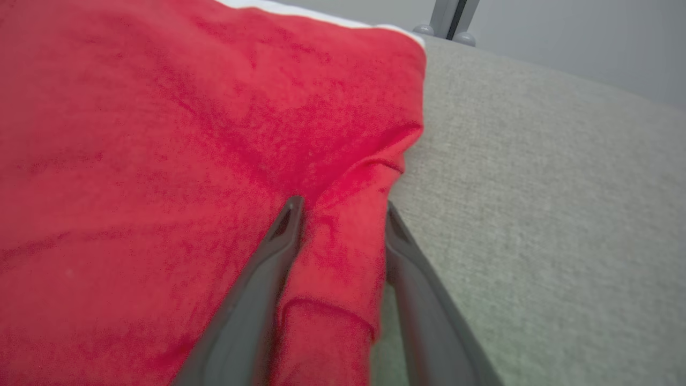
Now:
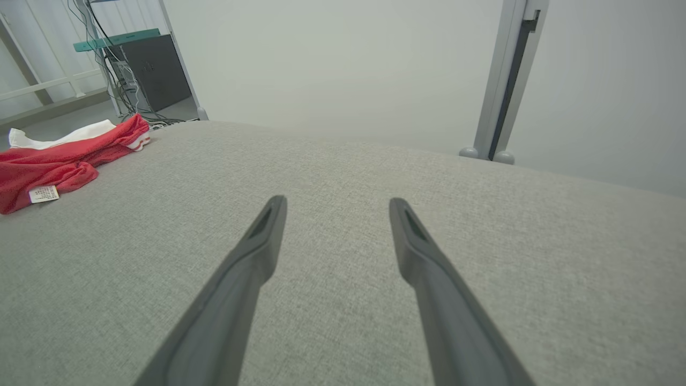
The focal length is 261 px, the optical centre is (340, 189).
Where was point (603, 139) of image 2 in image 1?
[583, 25]
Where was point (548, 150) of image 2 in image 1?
[516, 35]
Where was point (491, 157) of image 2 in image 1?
[450, 38]
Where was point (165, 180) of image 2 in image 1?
out of view
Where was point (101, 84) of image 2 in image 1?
out of view
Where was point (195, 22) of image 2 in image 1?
out of view
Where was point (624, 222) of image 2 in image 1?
[595, 138]
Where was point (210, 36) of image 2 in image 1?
out of view
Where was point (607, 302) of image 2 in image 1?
[545, 282]
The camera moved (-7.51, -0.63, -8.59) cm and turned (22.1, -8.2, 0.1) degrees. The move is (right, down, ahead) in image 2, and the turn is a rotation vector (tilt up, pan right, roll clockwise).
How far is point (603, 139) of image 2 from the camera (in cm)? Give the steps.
In image 1: (583, 25)
Lens distortion: too large to triangulate
Estimated depth ≈ 44.2 cm
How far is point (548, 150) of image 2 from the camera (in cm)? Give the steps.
In image 1: (516, 35)
Lens distortion: small
With the camera's turn undone = (516, 35) rotated by (-22.1, 8.2, -0.1) degrees = (545, 141)
Parallax in y = 141 - 150 = -9 px, too small to triangulate
Estimated depth ≈ 49.7 cm
